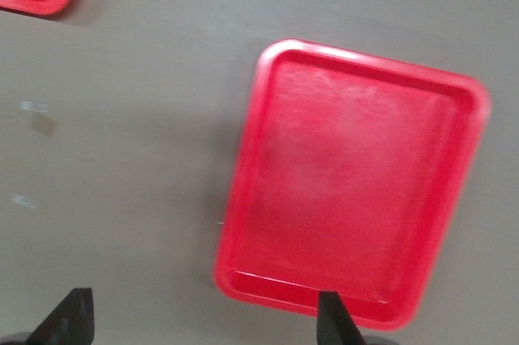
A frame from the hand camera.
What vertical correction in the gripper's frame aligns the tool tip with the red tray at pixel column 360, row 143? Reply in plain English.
The up/down offset of the red tray at pixel column 360, row 143 from the tool axis, in the end effector's frame, is 4.4 cm up.
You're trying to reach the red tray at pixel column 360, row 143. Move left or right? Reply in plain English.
To grasp the red tray at pixel column 360, row 143, the jaws have to slide right.
